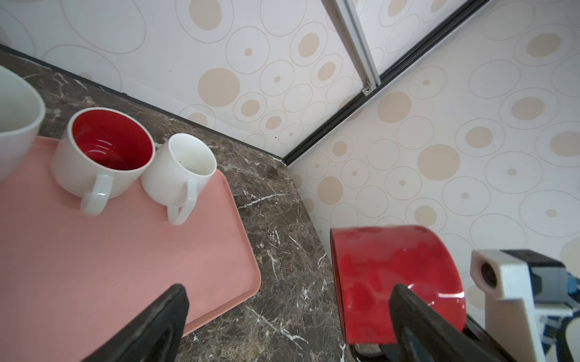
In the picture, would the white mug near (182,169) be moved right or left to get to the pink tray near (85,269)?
left
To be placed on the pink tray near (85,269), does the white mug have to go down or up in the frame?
down
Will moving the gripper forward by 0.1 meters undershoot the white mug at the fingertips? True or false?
true
